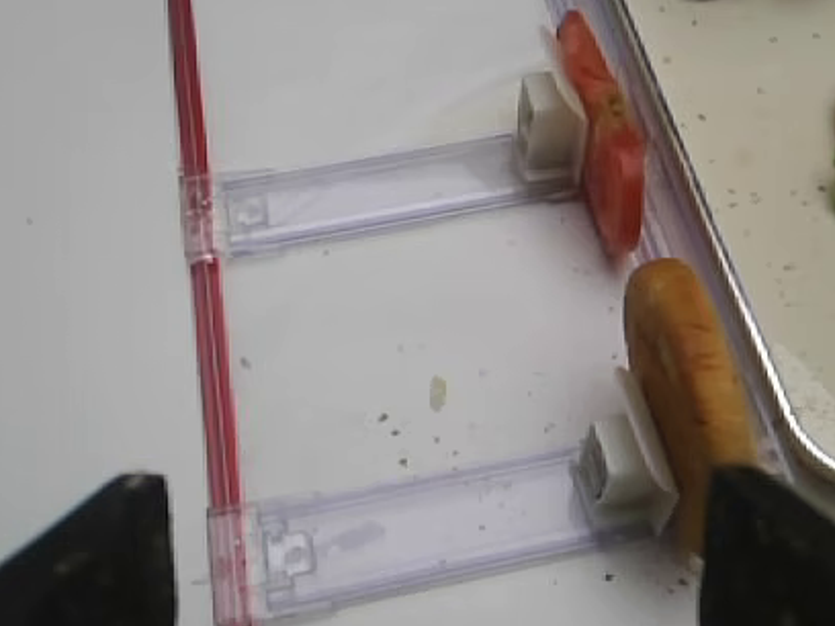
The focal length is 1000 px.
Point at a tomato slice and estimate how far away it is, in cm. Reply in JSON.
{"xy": [614, 150], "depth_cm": 33.9}
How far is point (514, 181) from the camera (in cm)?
39.7
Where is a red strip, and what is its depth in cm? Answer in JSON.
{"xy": [209, 295], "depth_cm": 37.6}
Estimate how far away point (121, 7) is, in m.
0.452
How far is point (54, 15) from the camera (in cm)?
45.1
